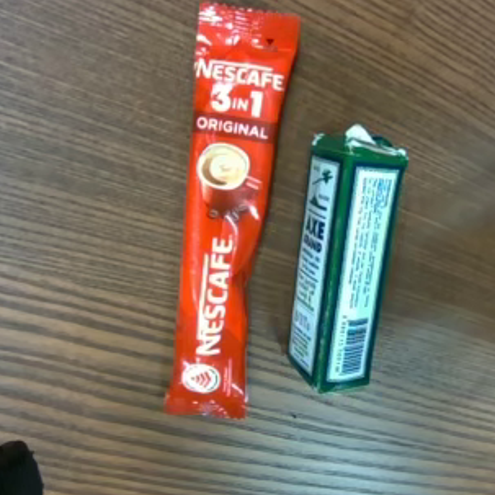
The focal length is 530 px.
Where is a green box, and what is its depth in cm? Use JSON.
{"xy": [356, 172], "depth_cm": 18.3}
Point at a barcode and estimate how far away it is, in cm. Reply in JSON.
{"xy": [353, 353], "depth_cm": 21.0}
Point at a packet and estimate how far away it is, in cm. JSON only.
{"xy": [247, 36], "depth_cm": 18.0}
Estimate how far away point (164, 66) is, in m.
0.18
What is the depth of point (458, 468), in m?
0.31
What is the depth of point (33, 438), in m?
0.21
